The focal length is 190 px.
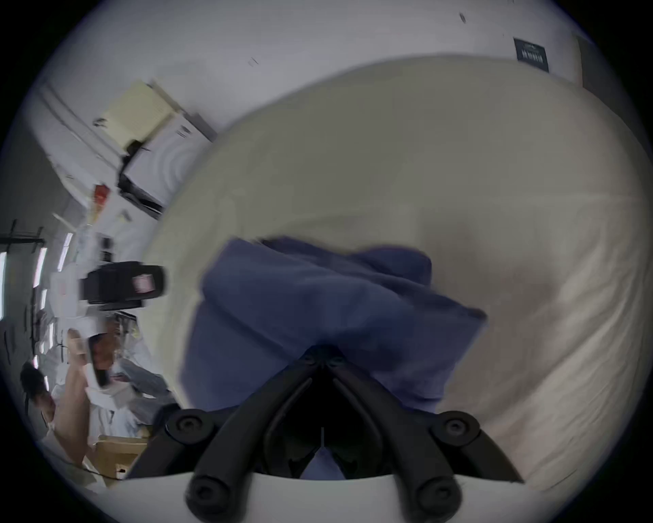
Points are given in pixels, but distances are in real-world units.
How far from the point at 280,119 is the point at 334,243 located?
0.462 m

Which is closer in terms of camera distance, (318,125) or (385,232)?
(385,232)

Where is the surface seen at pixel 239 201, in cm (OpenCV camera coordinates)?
(-14.1, -9.8, 28.3)

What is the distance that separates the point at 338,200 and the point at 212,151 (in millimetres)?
915

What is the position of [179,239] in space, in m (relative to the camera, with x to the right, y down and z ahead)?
(-0.350, -0.053, 0.373)

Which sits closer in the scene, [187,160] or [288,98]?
[288,98]

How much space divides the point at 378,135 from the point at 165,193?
1.213 meters

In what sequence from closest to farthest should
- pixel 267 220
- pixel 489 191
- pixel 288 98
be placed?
1. pixel 489 191
2. pixel 267 220
3. pixel 288 98

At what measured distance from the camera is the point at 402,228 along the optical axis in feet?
0.473

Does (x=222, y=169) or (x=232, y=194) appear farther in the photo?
(x=222, y=169)

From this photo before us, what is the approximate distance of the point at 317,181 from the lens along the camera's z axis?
8.33 inches

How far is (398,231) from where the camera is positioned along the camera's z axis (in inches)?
5.71

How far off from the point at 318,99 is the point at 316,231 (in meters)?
0.433

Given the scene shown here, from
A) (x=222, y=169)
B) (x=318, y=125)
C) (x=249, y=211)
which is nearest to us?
(x=249, y=211)

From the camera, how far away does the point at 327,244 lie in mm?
168

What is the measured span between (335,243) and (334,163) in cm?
11.2

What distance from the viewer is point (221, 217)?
0.291 meters

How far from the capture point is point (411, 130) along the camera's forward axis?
0.618ft

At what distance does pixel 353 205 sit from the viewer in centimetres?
17.4

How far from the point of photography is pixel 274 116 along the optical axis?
18.34 inches

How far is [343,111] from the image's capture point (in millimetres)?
275

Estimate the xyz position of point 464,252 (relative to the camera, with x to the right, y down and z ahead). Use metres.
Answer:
(0.098, -0.007, 0.115)

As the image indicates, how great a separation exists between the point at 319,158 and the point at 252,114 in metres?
0.883
